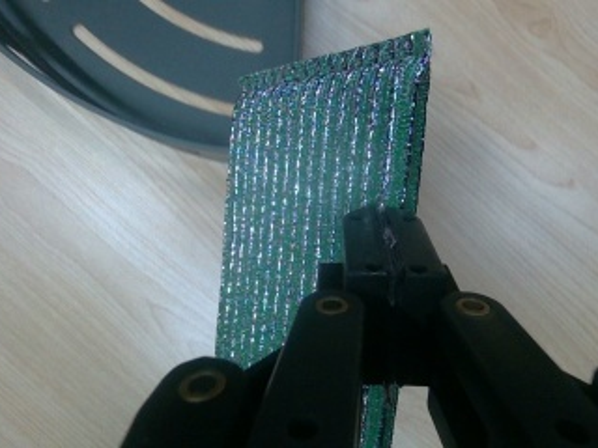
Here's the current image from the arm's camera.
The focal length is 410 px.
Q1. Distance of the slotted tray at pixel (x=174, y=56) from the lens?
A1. 9.6 inches

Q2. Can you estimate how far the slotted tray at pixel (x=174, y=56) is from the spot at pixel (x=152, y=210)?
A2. 3.6 inches

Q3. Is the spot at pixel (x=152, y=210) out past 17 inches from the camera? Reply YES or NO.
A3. NO

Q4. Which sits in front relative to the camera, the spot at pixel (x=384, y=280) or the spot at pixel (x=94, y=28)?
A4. the spot at pixel (x=384, y=280)

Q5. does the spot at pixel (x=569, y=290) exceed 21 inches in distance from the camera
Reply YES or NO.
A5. NO

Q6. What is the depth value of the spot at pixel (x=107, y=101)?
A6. 9.6 inches

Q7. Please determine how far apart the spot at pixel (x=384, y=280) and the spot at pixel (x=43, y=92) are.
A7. 9.8 inches

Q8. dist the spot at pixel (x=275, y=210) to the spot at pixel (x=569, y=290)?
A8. 7.6 inches

